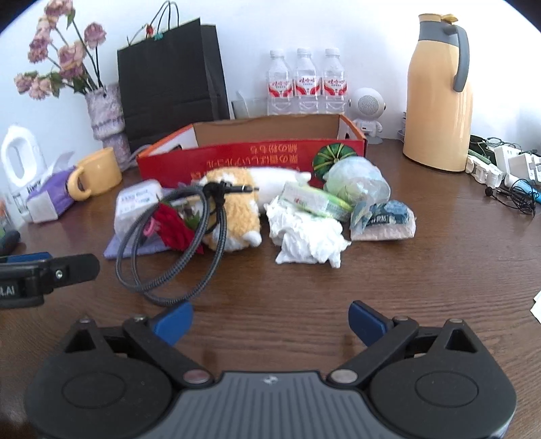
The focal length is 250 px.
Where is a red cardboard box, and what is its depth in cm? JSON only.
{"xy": [290, 142], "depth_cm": 29.1}
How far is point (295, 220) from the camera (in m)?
0.223
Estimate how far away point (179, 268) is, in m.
0.168
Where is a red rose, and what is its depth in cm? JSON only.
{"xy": [173, 232], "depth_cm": 21.2}
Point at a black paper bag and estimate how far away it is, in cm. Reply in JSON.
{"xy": [171, 81], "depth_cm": 45.2}
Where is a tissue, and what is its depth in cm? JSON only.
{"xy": [308, 238], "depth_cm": 21.2}
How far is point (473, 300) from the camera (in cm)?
15.9
